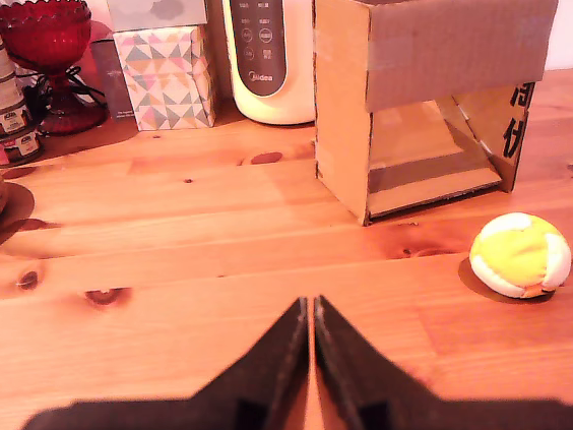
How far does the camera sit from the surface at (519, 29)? 13.5 inches
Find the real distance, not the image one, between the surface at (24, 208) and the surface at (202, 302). 9.8 inches
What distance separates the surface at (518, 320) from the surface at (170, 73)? 18.7 inches
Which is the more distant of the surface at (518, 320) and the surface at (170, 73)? the surface at (170, 73)
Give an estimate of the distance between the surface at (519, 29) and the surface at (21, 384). 16.4 inches
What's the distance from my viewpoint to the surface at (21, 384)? 11.0 inches
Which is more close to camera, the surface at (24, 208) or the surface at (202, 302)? the surface at (202, 302)
